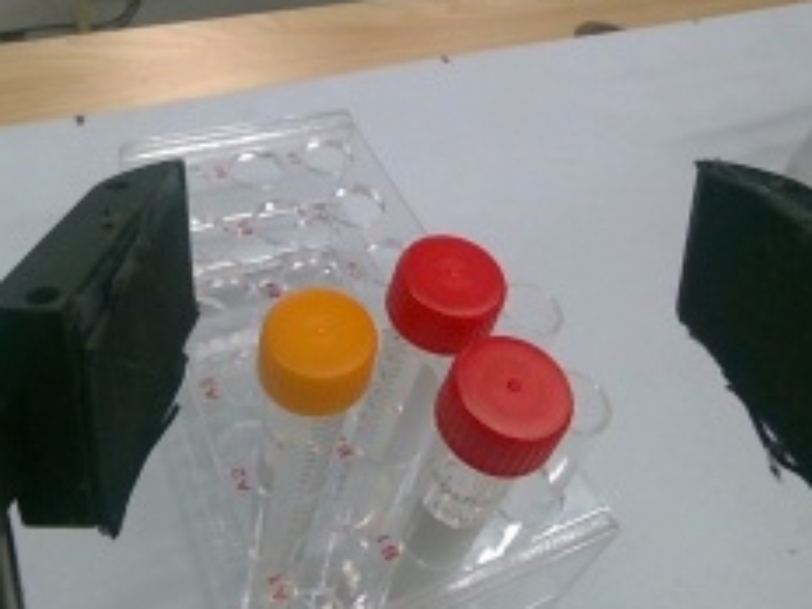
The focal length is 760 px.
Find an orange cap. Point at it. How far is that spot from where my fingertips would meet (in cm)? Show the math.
Where the fingertips would meet: at (427, 212), depth ≈ 11.2 cm
Orange cap: at (316, 344), depth ≈ 13.1 cm
Forward = object depth - fingertip depth = 13.1 - 11.2 = 1.9 cm
Right of the fingertips ≈ -1.7 cm
Down from the fingertips ≈ 2.3 cm
Distance = √(forward² + right² + down²) = √(1.9² + (-1.7)² + 2.3²) = 3.4 cm
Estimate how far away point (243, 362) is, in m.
0.188
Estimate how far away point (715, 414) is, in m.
0.278
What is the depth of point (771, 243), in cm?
8.7
